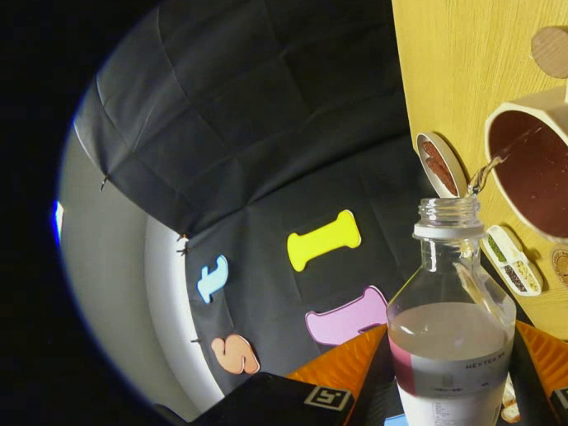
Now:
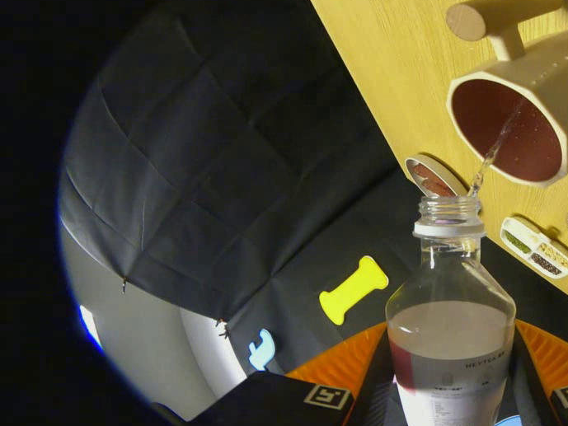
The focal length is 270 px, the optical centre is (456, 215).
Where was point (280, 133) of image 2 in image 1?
[308, 69]
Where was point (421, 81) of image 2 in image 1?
[467, 67]
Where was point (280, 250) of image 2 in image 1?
[265, 183]
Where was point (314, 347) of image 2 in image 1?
[266, 288]
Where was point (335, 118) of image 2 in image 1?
[368, 69]
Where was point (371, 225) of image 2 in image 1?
[362, 181]
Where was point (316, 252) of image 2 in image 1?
[299, 194]
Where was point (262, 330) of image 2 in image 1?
[220, 256]
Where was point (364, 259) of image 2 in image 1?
[344, 213]
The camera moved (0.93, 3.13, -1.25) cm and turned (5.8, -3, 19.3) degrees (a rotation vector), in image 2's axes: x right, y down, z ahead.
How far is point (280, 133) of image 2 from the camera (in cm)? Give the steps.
In image 1: (308, 69)
Lens distortion: too large to triangulate
Estimated depth ≈ 77.5 cm
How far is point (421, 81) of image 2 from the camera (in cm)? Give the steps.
In image 1: (467, 67)
Lens distortion: too large to triangulate
Estimated depth ≈ 31.8 cm
